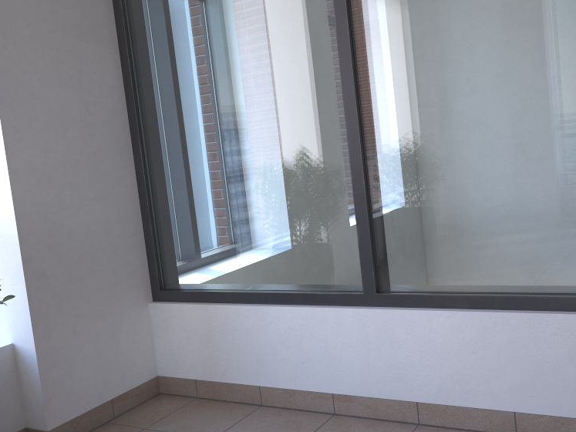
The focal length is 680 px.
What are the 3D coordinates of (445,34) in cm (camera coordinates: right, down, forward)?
(62, -71, 271)

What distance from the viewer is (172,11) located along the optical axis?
132 inches

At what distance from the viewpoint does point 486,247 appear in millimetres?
2743

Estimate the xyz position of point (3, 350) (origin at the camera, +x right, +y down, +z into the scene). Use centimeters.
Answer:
(-127, 60, 301)

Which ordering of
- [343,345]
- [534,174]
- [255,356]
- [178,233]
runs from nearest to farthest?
[534,174] < [343,345] < [255,356] < [178,233]

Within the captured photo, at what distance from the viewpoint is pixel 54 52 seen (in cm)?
316

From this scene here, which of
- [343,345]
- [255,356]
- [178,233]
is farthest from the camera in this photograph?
[178,233]

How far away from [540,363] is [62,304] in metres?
2.07

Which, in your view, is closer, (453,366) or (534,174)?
(534,174)

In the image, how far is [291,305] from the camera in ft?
10.5

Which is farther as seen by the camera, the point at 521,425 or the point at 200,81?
the point at 200,81

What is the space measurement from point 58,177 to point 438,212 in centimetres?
172

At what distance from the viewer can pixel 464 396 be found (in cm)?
281

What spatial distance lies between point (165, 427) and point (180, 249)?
2.93 feet

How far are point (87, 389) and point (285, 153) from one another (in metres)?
1.46

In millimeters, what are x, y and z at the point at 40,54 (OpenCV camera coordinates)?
(-1132, -739, 3093)

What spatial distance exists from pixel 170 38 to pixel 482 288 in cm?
190

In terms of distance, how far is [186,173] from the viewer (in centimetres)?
345

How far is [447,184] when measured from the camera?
9.15 ft

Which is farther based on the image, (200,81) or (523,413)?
(200,81)

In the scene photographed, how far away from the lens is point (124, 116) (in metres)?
3.54

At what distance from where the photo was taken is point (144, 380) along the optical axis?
3.57 m

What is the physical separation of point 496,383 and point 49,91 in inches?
91.5
